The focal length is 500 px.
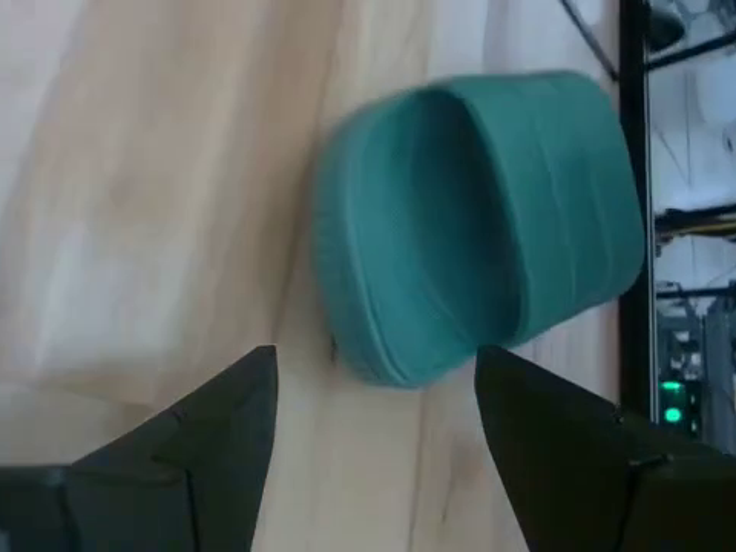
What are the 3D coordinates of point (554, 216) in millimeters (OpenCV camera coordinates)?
(63, -20, 176)

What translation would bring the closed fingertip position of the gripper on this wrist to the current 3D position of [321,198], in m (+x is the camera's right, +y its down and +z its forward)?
(-0.016, -0.042, 0.038)

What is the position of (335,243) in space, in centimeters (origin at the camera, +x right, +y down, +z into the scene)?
(-1.0, -0.9, 14.1)

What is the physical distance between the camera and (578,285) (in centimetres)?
18.4

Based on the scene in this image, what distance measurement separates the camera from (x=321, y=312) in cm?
16.7

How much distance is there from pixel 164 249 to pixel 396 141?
8.6cm

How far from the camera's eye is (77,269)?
0.361 ft

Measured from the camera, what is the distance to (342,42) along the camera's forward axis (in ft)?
0.622

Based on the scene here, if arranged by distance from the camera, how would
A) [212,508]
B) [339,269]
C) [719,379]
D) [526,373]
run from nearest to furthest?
1. [212,508]
2. [526,373]
3. [339,269]
4. [719,379]

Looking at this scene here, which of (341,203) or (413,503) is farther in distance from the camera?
(413,503)

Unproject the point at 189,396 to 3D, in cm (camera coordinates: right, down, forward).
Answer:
(-2.8, 1.9, 7.7)

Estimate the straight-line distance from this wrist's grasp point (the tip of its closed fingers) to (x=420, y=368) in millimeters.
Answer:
53

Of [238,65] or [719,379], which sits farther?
[719,379]

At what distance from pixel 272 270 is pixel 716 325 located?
314.7 cm

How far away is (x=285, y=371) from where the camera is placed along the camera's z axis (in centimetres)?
15.4

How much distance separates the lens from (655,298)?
0.416 m

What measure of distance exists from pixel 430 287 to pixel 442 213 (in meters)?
0.027

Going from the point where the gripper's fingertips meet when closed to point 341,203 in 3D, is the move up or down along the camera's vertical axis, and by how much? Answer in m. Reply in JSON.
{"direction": "up", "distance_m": 0.040}

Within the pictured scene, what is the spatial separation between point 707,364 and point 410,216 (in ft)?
9.798

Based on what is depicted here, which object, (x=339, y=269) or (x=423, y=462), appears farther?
(x=423, y=462)

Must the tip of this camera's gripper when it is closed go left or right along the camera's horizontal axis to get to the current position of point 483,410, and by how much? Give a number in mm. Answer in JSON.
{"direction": "right", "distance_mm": 21}

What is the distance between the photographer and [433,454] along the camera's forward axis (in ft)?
0.682

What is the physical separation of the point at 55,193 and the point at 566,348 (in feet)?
0.983

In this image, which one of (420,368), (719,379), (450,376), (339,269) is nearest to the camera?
(339,269)

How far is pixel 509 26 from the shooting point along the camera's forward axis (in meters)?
0.307

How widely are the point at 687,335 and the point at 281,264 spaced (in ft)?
10.304

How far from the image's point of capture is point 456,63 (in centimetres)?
25.5
